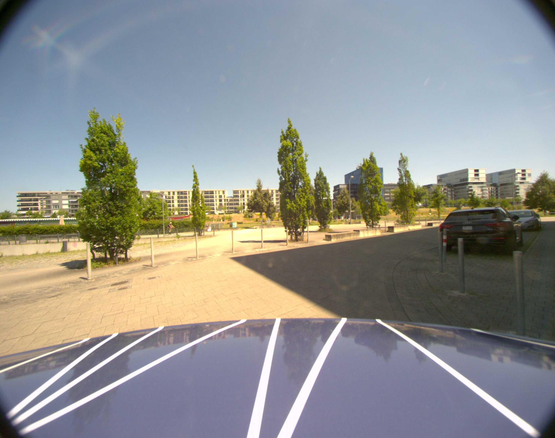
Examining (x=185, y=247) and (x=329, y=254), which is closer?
(x=329, y=254)

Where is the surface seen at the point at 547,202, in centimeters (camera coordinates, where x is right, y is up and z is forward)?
(5047, 355, 3655)

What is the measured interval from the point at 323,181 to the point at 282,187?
33.6 ft

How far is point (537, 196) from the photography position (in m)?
37.4

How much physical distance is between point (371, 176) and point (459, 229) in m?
11.6

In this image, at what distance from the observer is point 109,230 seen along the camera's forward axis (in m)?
6.60

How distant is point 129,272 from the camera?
20.9ft

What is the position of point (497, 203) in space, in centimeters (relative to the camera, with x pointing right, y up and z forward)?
(5925, 479, 5269)

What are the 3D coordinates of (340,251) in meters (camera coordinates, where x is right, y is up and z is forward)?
(2.78, -1.35, 8.80)

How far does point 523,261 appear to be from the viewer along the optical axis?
5877mm

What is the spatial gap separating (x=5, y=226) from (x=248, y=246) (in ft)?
144

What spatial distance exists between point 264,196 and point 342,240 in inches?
836

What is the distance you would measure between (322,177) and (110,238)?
59.6 ft

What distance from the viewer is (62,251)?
17910 mm

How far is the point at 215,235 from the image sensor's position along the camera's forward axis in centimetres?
2157

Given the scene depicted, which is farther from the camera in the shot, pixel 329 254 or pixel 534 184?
pixel 534 184

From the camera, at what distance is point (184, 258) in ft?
27.4

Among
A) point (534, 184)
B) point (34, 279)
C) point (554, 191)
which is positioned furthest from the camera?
point (534, 184)

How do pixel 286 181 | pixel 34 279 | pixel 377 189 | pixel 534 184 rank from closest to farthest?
pixel 34 279
pixel 286 181
pixel 377 189
pixel 534 184

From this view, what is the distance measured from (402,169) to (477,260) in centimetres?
1833

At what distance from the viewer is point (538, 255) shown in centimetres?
656

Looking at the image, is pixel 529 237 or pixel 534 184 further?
pixel 534 184

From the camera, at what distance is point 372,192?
1691 cm
